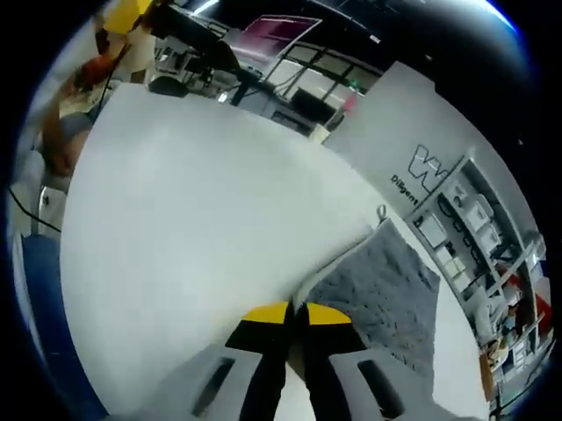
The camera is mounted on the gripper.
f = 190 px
As far as I can tell, the towel at column 385, row 294 is 19 cm from the camera.
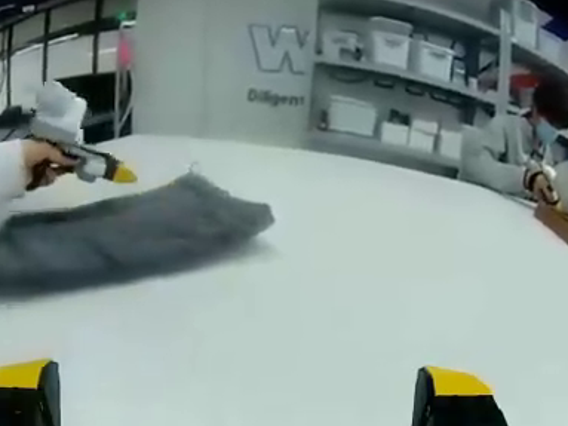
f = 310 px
As far as I can tell, the towel at column 122, row 233 is 35 cm from the camera.
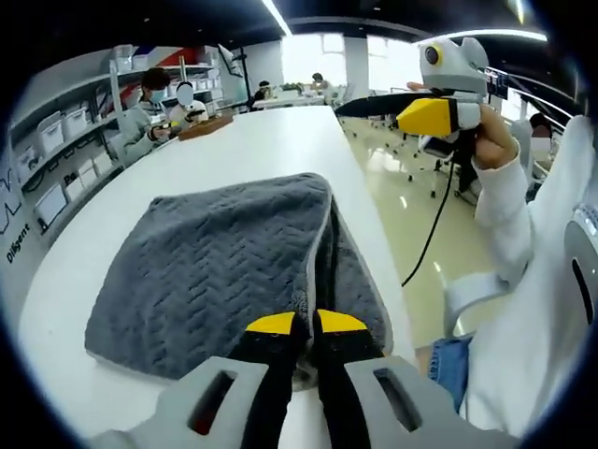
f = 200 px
As far as I can tell, the white table at column 272, row 140 is 62 cm from the camera.
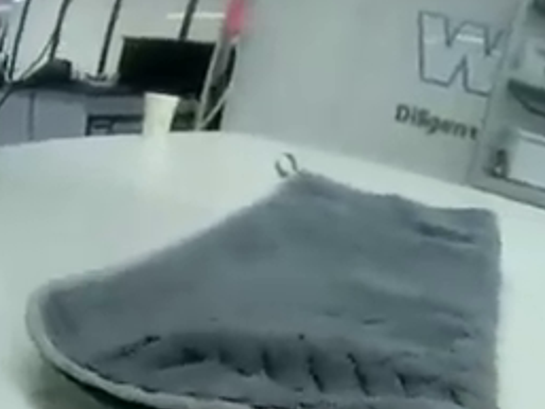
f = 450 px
As far as I can tell, pixel column 253, row 249 is 29 cm from the camera.
